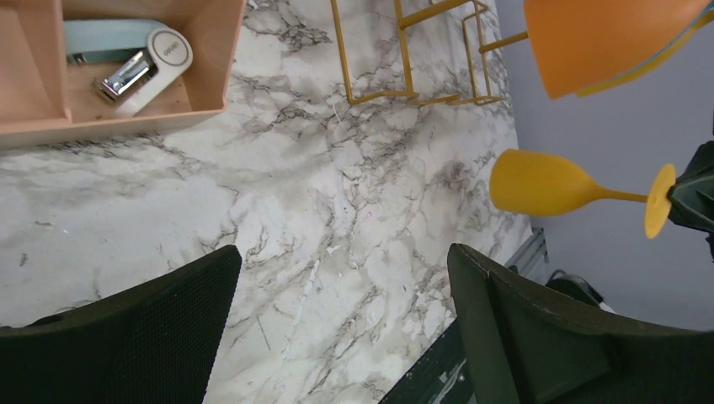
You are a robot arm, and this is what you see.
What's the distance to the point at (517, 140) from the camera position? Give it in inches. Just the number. 31.6
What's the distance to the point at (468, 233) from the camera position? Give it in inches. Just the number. 22.7
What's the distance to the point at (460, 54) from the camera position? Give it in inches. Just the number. 24.0
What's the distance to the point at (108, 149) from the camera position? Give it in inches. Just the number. 8.5
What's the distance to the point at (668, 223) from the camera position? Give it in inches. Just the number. 28.3
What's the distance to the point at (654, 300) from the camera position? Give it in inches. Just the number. 30.1
